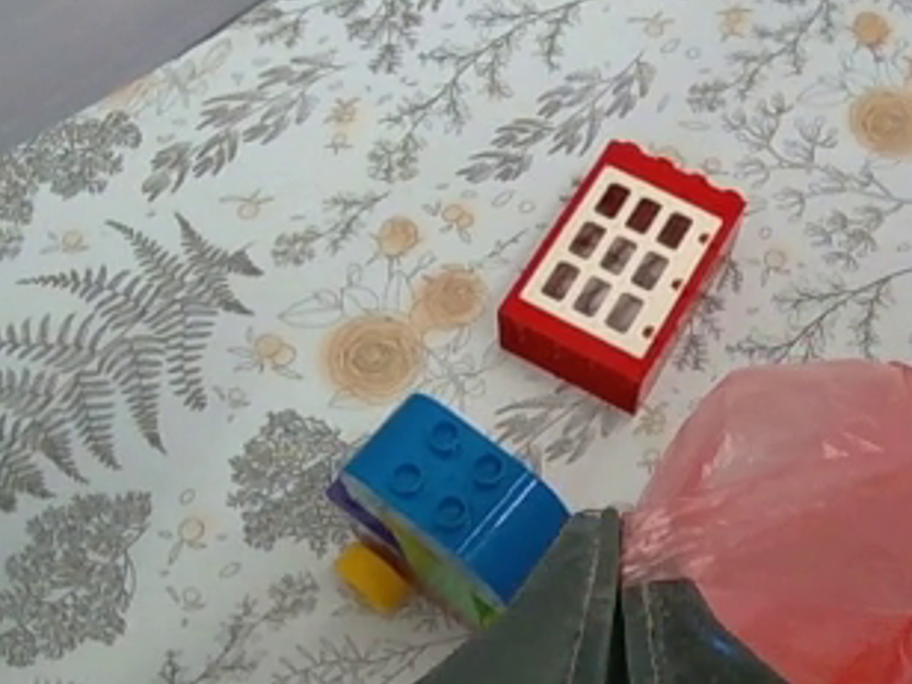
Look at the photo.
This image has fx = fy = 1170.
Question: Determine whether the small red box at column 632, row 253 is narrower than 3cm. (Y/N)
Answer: N

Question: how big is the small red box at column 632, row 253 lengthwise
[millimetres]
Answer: 100mm

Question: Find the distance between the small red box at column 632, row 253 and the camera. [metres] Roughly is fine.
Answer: 0.47m

